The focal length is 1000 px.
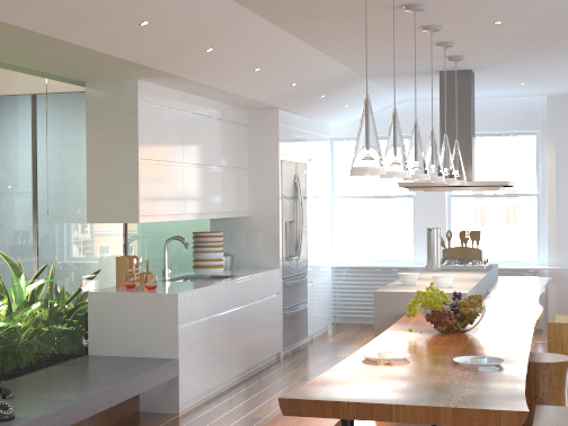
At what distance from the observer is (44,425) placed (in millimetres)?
4955

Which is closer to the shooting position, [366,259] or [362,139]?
[362,139]

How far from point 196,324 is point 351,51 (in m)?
2.30

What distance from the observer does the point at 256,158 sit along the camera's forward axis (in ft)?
30.0

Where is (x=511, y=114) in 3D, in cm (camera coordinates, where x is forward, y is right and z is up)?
(1107, 249, 108)

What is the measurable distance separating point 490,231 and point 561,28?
4.93 meters

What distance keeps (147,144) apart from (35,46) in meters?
1.71

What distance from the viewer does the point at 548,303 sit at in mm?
10906

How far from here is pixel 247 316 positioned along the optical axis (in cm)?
815

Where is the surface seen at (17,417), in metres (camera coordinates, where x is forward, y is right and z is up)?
(4.90, -1.32, -1.01)

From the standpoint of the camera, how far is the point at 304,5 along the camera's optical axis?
5.61 m

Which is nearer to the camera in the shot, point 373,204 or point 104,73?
point 104,73

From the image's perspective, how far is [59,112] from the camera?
21.4 ft

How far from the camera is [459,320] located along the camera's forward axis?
533 cm

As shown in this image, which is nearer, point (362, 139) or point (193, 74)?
point (362, 139)

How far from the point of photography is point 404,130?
11.4m

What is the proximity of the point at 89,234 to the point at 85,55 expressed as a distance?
168 cm

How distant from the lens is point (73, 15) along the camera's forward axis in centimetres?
478

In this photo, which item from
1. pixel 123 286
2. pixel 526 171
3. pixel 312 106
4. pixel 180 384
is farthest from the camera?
pixel 526 171

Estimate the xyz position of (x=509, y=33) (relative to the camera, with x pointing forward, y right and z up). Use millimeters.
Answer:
(6697, 1497, 1194)

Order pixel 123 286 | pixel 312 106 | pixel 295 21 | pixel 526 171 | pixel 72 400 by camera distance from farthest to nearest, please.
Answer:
pixel 526 171 → pixel 312 106 → pixel 123 286 → pixel 295 21 → pixel 72 400

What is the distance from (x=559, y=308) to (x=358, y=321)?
87.2 inches

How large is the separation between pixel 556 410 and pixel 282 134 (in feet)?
15.6
